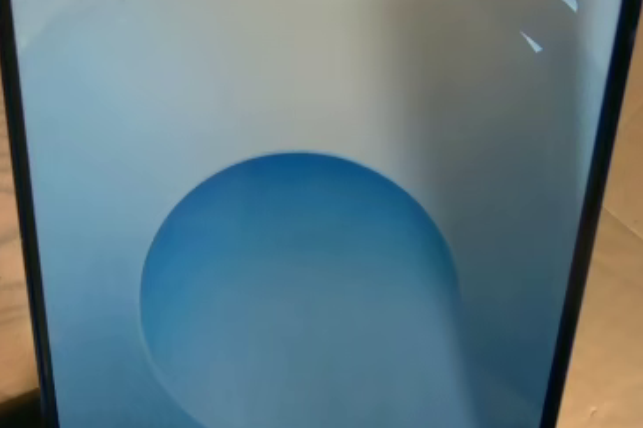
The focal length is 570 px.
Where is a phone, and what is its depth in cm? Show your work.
Location: (312, 134)
Endpoints: (29, 283), (582, 283)
Apparent span = 582 - 29 = 553 px
Real span ≈ 7.5 cm
Distance from the camera = focal length * real span / apparent span = 570 * 7.5 / 553 = 7.7 cm
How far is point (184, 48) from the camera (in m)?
0.068
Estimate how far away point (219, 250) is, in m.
0.076
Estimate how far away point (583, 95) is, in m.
0.069
